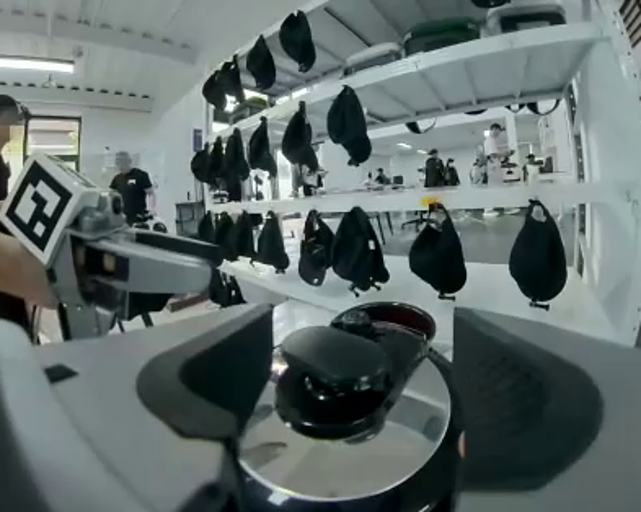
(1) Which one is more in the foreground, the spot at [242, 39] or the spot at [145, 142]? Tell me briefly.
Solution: The closer one is the spot at [242, 39].
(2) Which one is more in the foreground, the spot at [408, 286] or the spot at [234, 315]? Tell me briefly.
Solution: The closer one is the spot at [234, 315].
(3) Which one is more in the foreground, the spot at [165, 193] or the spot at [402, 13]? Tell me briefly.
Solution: The closer one is the spot at [402, 13].
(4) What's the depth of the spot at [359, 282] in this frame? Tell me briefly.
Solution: The camera is 0.802 meters from the spot at [359, 282].
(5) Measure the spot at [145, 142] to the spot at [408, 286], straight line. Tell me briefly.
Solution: Looks like 4.703 meters.
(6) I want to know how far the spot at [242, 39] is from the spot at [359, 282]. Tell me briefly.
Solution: My estimate is 2.669 meters.
